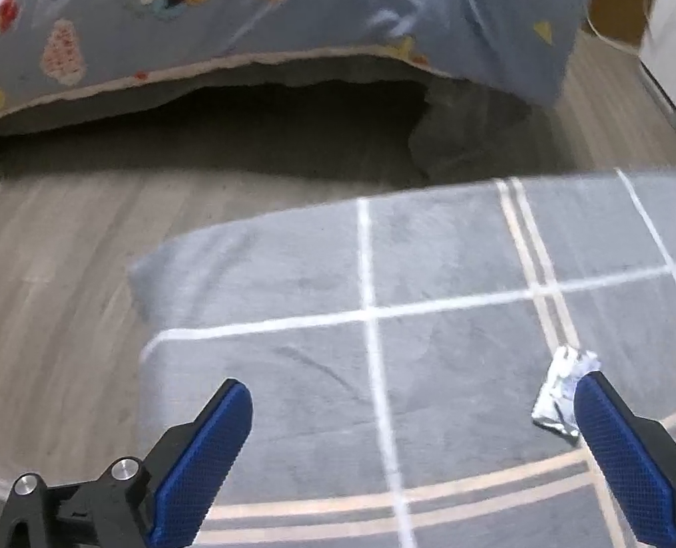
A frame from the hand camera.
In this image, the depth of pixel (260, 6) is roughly twenty-one inches.
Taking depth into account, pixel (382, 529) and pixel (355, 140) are twenty-seven inches apart.
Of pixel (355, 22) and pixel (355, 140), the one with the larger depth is pixel (355, 140).
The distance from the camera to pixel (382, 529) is seven inches.
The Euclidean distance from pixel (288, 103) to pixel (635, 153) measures thirty inches.
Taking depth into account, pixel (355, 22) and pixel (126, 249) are twenty inches apart.
